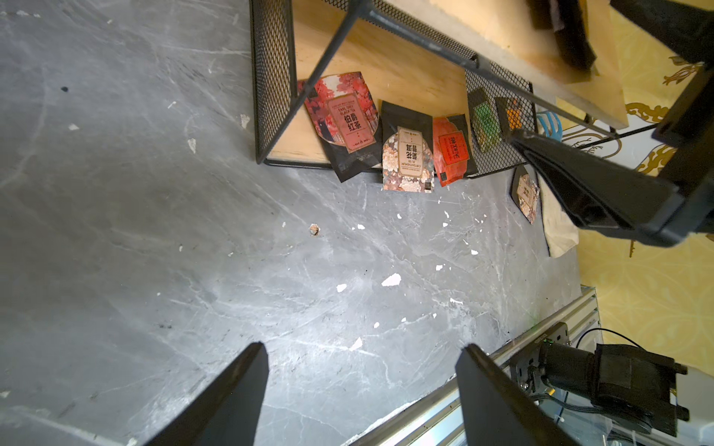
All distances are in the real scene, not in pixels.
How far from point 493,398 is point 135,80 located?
0.26 meters

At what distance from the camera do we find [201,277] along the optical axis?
0.589ft

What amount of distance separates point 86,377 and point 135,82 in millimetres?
176

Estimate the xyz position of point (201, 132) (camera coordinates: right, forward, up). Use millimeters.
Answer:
(-119, 189, 59)

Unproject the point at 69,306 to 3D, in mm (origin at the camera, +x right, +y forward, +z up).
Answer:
(-167, 144, -49)

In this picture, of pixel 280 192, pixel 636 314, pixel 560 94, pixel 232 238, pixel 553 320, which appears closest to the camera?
pixel 560 94

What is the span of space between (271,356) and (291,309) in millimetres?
36

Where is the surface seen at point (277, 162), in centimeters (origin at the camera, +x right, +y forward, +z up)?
(-7.0, 21.5, 4.4)

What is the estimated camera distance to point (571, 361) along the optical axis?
37.3cm

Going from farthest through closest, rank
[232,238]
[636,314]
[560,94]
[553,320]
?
[636,314], [553,320], [232,238], [560,94]

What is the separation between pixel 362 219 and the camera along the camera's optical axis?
0.26 meters

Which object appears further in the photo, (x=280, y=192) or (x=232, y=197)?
(x=280, y=192)

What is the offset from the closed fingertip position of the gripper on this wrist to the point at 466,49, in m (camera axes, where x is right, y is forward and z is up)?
(0.049, 0.018, 0.121)

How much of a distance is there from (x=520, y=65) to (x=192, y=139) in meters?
0.21

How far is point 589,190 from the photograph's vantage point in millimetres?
152

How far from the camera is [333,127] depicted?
0.23m

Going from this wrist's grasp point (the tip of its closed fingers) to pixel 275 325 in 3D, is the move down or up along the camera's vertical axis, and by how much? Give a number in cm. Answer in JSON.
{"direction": "down", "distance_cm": 3.3}

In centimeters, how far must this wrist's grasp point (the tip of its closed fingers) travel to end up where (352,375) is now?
16.9

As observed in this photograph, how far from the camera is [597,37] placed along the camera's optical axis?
0.642ft

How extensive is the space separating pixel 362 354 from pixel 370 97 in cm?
24.4

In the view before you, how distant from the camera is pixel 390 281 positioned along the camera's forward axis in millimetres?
272

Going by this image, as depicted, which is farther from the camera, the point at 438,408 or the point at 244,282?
the point at 438,408

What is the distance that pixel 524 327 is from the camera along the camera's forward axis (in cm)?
41.7

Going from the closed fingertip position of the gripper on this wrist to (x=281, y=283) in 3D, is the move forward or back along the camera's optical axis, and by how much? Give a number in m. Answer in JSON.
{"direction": "forward", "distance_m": 0.114}

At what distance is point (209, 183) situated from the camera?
0.618ft

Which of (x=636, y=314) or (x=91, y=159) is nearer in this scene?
(x=91, y=159)

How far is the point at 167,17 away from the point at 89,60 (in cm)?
6.0
